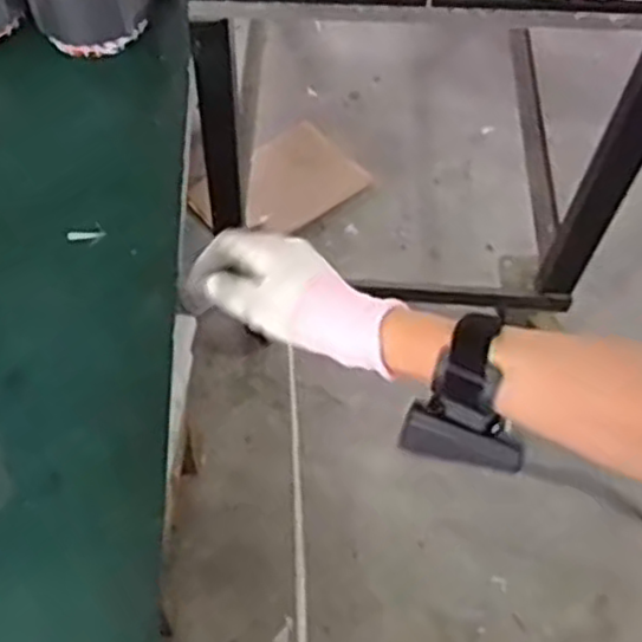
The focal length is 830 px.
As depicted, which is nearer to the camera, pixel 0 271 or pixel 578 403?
pixel 578 403

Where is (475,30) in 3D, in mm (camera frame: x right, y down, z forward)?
(335, -648, 1871)

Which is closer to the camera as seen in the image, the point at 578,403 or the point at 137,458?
the point at 578,403

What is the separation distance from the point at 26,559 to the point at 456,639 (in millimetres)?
840

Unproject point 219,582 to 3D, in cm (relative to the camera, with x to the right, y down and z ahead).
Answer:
(-17.1, 41.8, 137.0)

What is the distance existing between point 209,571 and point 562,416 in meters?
1.02

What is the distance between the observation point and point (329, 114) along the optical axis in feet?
6.39

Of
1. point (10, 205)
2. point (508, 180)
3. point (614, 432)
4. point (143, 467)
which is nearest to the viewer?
point (614, 432)

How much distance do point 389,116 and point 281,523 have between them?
3.249 ft

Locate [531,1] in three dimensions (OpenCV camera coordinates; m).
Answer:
(0.225, -0.351, 0.928)

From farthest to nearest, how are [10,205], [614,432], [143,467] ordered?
[10,205] > [143,467] > [614,432]

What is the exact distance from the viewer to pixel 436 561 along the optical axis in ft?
4.67

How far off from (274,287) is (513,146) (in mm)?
1430

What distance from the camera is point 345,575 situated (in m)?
1.34

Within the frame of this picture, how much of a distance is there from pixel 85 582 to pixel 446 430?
1.145 ft

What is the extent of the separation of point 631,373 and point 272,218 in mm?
1337

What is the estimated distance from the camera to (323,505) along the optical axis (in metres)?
1.42

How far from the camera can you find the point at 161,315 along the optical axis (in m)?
0.82

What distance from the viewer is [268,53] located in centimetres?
182.9

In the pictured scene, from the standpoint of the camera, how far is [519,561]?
4.678ft

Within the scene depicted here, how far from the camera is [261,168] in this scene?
70.20 inches

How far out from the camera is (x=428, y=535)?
1435 mm
